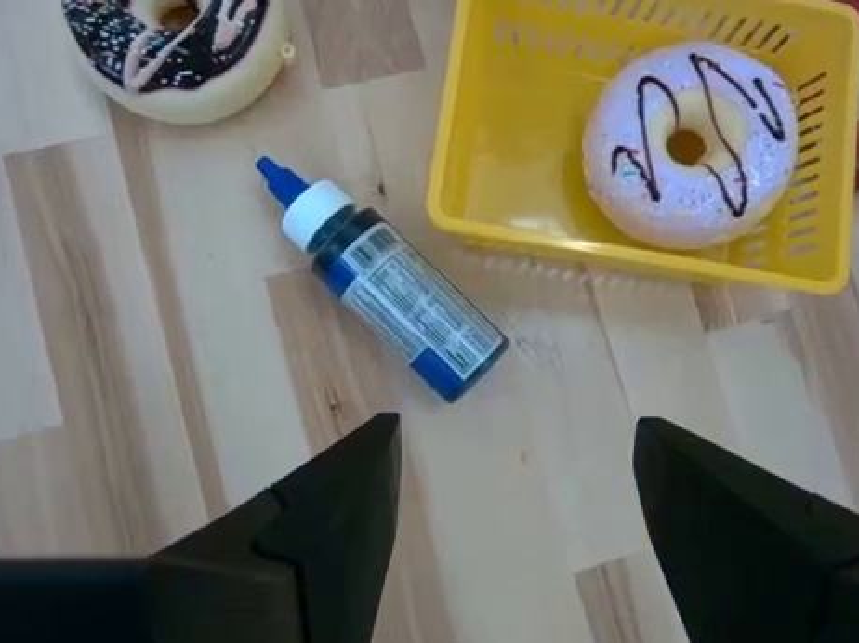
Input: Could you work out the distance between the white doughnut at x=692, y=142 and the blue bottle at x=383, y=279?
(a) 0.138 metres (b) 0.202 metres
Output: a
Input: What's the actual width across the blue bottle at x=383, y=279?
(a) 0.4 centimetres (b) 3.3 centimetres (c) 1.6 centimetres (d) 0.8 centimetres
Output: b
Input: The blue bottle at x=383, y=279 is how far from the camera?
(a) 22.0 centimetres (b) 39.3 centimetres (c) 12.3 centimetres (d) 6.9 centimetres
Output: a
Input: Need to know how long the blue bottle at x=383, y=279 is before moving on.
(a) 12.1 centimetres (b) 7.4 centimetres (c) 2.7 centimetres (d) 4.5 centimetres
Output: a
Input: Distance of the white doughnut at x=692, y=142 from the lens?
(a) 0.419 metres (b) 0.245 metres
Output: b
